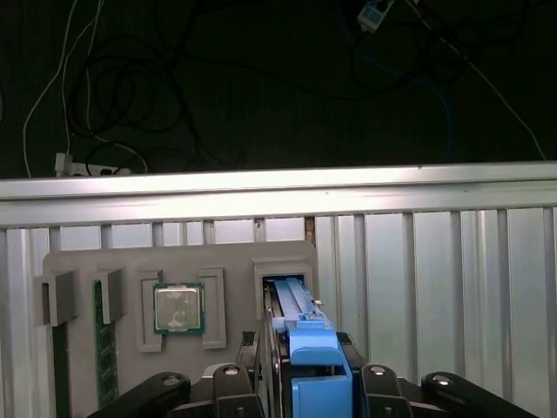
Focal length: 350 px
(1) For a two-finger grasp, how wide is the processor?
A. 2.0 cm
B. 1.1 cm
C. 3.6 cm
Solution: C
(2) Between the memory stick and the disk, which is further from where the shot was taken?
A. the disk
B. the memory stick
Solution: B
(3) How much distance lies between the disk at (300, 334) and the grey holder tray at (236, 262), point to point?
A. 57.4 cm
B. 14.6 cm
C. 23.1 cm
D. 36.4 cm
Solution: B
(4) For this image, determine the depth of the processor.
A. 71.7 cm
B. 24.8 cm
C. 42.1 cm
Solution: B
